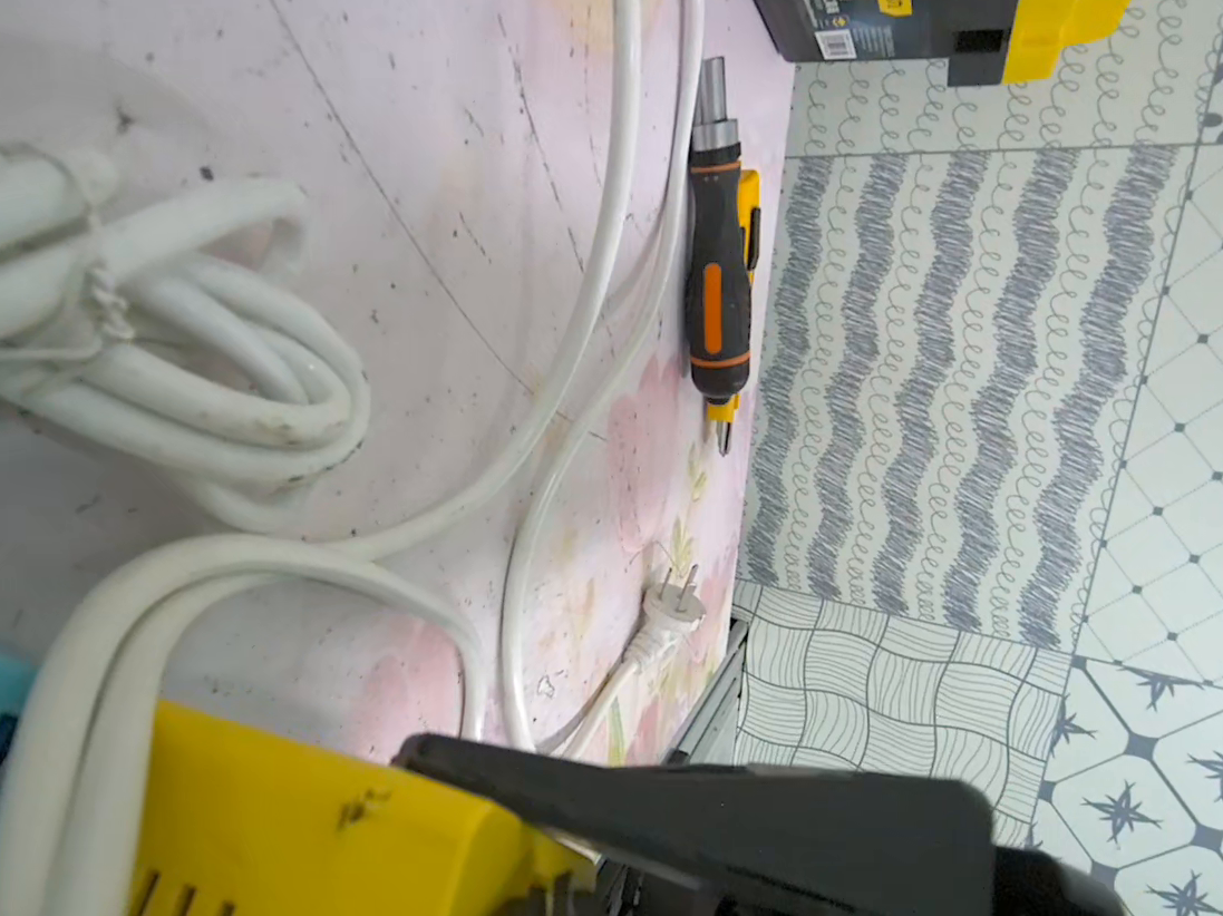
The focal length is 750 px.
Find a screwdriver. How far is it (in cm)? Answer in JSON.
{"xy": [720, 187], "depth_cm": 36.9}
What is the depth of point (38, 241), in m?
0.091
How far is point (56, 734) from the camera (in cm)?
8.5
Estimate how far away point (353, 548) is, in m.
0.187
